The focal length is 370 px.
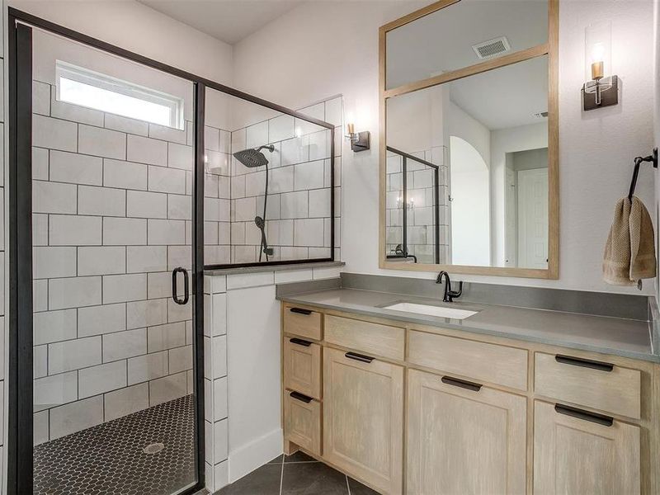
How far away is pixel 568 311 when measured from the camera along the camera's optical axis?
1646 millimetres

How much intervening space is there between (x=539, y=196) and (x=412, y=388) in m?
1.08

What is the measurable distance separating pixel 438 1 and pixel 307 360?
2.13 metres

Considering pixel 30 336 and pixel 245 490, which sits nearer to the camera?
pixel 30 336

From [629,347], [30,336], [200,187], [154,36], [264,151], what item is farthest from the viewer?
[154,36]

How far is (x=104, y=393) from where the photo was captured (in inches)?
65.7

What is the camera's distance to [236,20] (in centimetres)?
295

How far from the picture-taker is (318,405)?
1929 mm

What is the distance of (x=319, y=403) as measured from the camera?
1.92 m

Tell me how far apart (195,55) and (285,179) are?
1.64 metres

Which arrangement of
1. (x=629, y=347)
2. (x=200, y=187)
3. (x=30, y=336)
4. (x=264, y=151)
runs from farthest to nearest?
(x=264, y=151) > (x=200, y=187) > (x=30, y=336) > (x=629, y=347)

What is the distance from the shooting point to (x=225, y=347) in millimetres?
1845

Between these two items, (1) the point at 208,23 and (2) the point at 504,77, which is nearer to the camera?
(2) the point at 504,77

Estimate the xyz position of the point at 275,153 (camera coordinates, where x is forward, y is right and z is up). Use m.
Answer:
(2.18, -0.33, 0.56)

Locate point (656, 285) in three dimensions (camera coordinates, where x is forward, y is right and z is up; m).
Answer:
(1.32, 1.18, -0.14)

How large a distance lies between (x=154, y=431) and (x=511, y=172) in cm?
215

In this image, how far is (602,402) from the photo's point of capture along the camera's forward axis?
1140mm

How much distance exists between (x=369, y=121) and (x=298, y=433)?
1930mm

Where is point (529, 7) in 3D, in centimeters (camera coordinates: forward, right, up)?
(175, 96, 115)

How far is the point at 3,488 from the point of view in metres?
1.28

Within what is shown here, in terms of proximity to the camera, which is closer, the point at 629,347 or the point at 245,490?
the point at 629,347

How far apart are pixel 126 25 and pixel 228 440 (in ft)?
9.31

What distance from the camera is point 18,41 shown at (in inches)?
51.2
